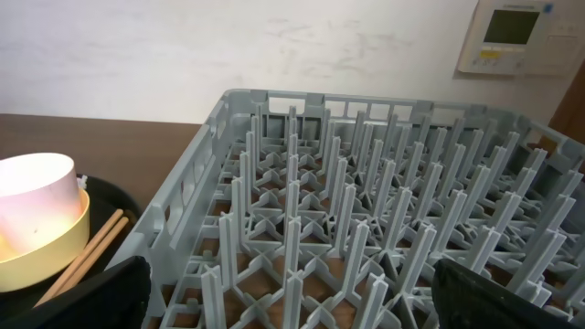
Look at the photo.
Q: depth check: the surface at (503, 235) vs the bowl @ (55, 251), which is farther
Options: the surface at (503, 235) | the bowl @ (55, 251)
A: the surface at (503, 235)
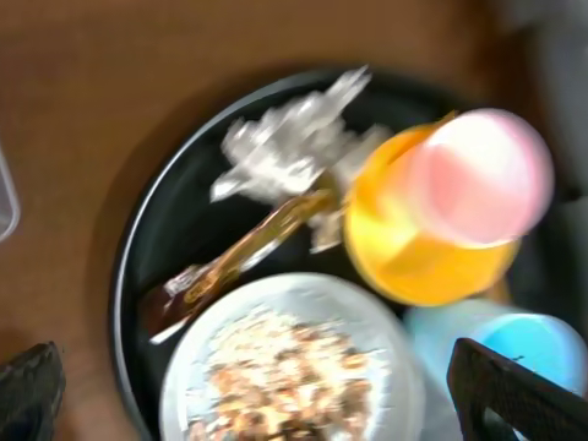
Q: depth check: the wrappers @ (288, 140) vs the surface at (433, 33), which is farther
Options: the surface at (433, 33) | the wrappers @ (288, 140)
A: the surface at (433, 33)
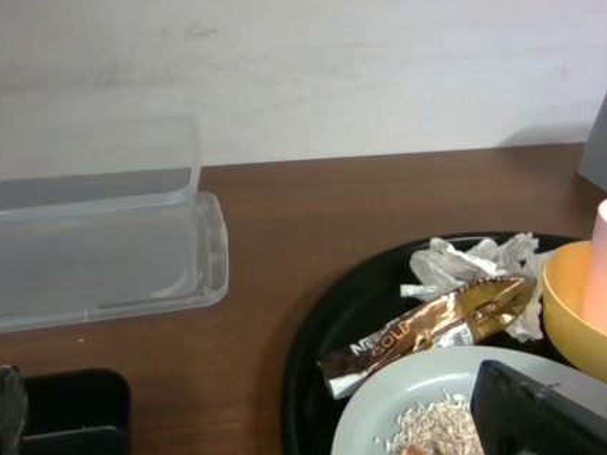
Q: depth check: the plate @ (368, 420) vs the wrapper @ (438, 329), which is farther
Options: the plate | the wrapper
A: the wrapper
